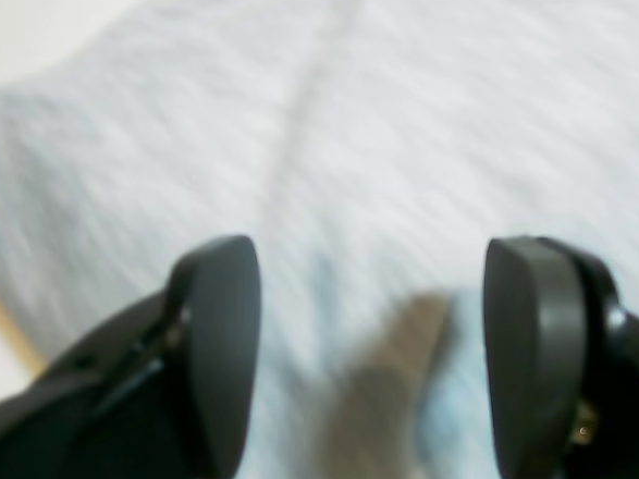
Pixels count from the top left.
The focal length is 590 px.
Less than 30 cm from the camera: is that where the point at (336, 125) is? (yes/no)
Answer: Yes.
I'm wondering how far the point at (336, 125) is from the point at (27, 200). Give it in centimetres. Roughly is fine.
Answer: 8
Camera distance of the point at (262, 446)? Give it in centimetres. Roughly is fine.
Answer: 15
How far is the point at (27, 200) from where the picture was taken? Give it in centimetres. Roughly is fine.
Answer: 15
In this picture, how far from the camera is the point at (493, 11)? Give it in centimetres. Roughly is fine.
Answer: 17
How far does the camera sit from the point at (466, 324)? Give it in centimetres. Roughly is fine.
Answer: 15
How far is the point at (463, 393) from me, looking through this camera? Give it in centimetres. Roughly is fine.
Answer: 15
